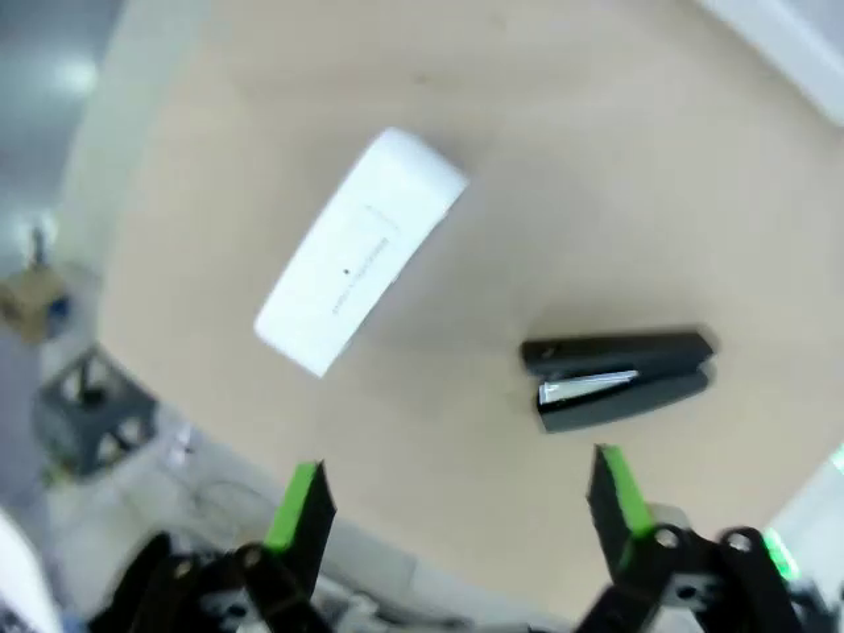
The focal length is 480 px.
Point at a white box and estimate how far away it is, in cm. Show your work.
Location: (359, 251)
Edge pixels: (315, 220), (394, 280)
Apparent span = √((394 - 315)² + (280 - 220)²) = 99 px
True span ≈ 4.9 cm
Distance = focal length × true span / apparent span = 480 × 4.9 / 99 = 23.8 cm
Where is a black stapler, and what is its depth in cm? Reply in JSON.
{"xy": [617, 381], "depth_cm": 27.6}
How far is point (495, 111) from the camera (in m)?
0.259
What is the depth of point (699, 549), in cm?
8.7
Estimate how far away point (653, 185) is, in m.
0.257
